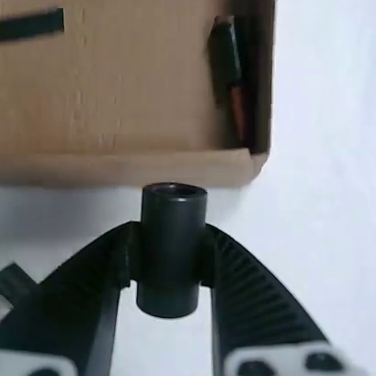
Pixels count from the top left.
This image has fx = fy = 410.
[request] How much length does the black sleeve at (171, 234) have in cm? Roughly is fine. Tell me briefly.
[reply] A ruler laid along the black sleeve at (171, 234) would read about 4 centimeters.
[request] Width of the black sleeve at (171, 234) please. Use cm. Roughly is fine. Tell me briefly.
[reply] The breadth of the black sleeve at (171, 234) is about 2 centimeters.
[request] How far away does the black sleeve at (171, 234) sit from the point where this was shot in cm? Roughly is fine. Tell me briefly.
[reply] The black sleeve at (171, 234) has a depth from the camera of 13 centimeters.
